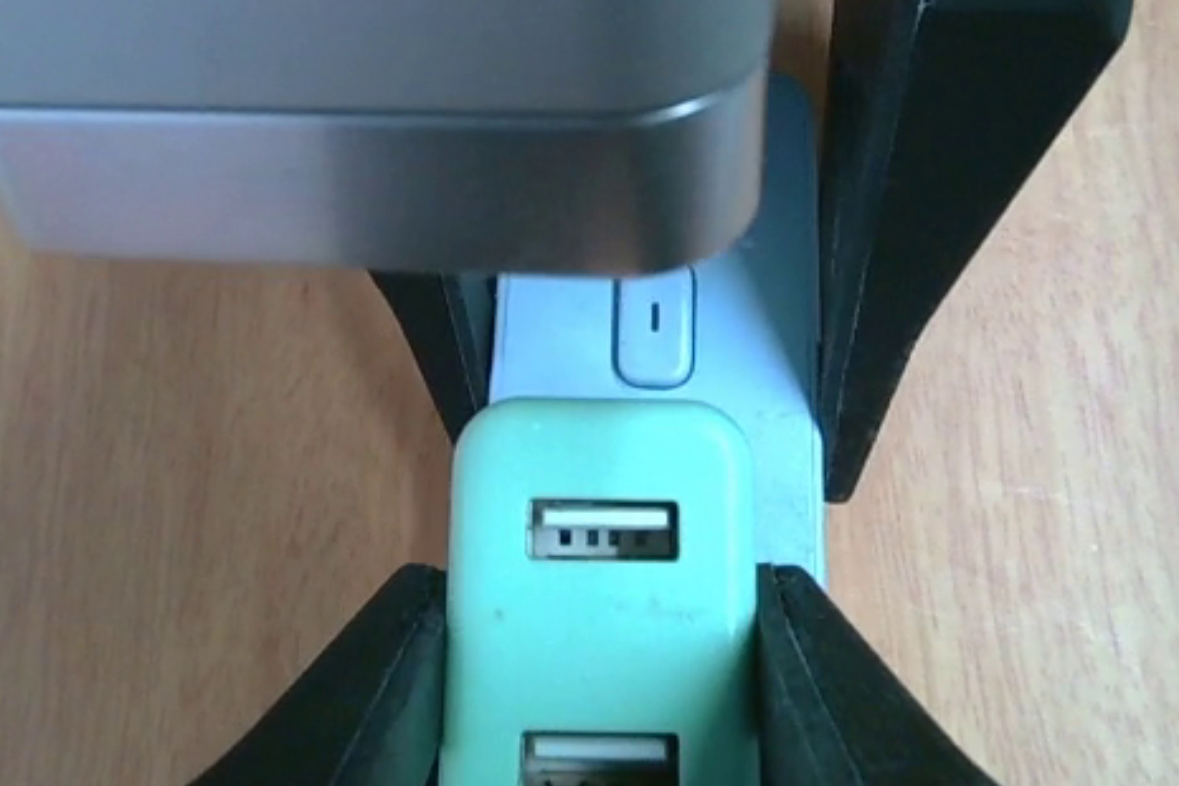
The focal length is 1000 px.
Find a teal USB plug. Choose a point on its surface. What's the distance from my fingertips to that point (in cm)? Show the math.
Where the fingertips would meet: at (604, 623), depth ≈ 9.5 cm
Teal USB plug: at (597, 766), depth ≈ 7.9 cm
Ahead = object depth − fingertip depth = 7.9 − 9.5 = -1.6 cm
Right of the fingertips ≈ -0.1 cm
Down from the fingertips ≈ 0.6 cm
Distance = √(ahead² + right² + down²) = √((-1.6)² + (-0.1)² + 0.6²) = 1.7 cm
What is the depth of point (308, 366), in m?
0.162
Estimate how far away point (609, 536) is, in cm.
8.4
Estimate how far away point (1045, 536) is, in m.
0.152
